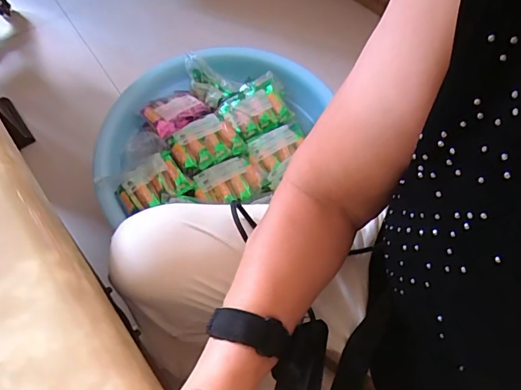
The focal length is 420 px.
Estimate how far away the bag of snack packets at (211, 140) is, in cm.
72.6
